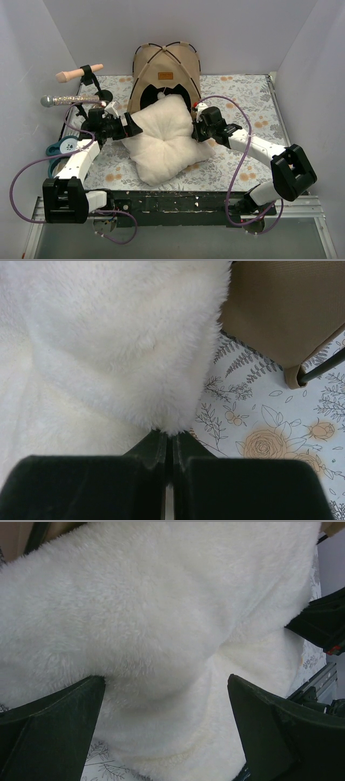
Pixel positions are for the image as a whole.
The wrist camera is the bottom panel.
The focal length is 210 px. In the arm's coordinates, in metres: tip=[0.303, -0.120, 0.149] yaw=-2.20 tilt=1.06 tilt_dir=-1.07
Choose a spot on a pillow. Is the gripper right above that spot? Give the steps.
Pillow: at (162, 602)
Going straight down, the gripper lands at: (166, 678)
Error right in the picture ≈ -0.014 m
Error up in the picture ≈ 0.048 m
Picture right, in the arm's axes = (cos(yaw), sin(yaw)) = (cos(-2.20), sin(-2.20)) = (-0.589, -0.808)
Picture up, in the arm's axes = (-sin(yaw), cos(yaw)) = (0.808, -0.589)
Move = error right × picture right + error up × picture up = -0.014 × (-0.589, -0.808) + 0.048 × (0.808, -0.589) = (0.047, -0.017) m
New position = tip + move = (0.303, -0.120) + (0.047, -0.017) = (0.350, -0.137) m
Distance to move = √(0.047² + (-0.017)²) = 0.050 m
Lined up (within 0.02 m)? 0.050 ≥ 0.02, so no
